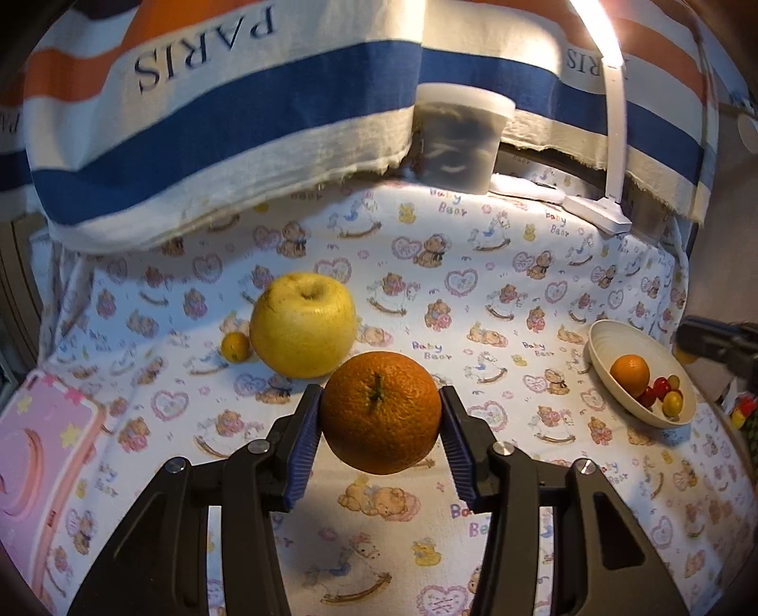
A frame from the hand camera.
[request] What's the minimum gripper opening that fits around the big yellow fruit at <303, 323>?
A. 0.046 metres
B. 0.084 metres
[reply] B
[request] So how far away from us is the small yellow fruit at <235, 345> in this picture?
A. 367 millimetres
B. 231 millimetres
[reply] B
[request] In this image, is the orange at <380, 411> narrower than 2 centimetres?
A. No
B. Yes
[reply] A
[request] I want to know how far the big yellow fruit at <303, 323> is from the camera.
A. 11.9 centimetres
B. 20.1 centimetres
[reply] B
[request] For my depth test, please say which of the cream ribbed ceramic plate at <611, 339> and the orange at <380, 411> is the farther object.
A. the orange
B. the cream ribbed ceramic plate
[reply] B
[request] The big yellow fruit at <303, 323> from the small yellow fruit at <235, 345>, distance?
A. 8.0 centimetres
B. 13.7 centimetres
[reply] A
